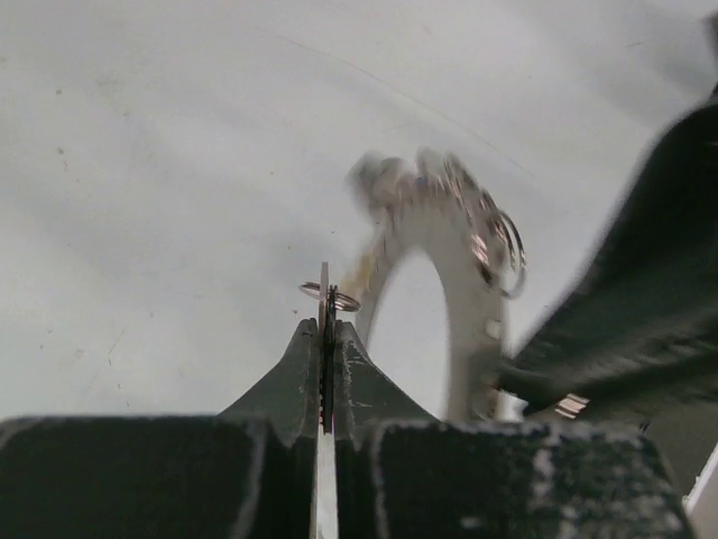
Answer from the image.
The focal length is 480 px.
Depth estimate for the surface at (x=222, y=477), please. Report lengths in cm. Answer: 3
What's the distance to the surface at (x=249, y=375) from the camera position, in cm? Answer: 37
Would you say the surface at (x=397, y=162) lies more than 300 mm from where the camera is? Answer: yes
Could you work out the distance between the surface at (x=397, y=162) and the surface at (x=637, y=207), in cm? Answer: 29
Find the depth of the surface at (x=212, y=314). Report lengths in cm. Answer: 37
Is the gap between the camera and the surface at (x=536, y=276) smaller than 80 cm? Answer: yes
